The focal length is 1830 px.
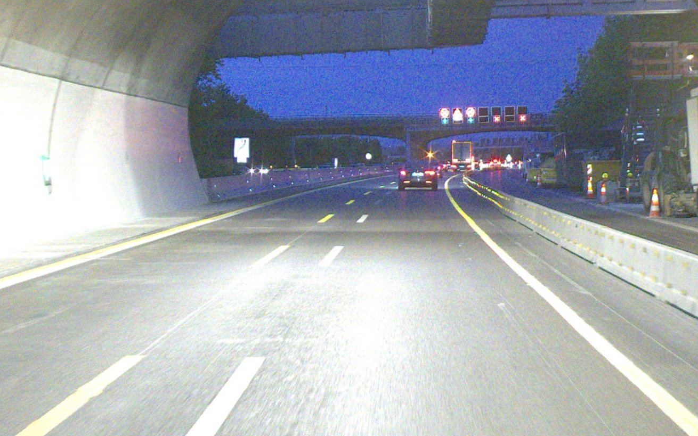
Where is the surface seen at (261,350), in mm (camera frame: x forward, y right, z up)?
(14508, -688, -1044)

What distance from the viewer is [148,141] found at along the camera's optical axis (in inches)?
1786

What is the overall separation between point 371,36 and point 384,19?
0.69 metres

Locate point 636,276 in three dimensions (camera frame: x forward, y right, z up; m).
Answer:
(22.32, 3.53, -0.72)

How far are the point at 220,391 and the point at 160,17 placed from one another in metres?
28.3

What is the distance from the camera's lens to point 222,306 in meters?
18.8

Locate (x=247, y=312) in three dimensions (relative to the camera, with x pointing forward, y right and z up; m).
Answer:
(18.00, -1.00, -0.92)

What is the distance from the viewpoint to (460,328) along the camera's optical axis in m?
16.6

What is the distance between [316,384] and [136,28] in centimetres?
2621

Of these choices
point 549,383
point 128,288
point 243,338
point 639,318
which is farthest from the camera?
point 128,288

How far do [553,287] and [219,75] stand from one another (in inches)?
1477

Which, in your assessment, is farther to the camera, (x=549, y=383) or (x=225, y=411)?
(x=549, y=383)

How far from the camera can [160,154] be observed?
155 ft

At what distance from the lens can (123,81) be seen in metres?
39.8

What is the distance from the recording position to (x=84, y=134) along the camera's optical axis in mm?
36987

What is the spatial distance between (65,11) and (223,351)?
17674mm

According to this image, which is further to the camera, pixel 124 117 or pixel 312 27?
pixel 312 27

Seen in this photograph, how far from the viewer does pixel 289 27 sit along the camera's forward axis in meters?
60.1

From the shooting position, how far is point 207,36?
1859 inches

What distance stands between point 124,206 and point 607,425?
31.0 meters

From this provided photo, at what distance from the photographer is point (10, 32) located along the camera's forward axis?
28.4m

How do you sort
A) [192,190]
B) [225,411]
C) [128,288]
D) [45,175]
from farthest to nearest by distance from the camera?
[192,190], [45,175], [128,288], [225,411]

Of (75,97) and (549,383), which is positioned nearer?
(549,383)
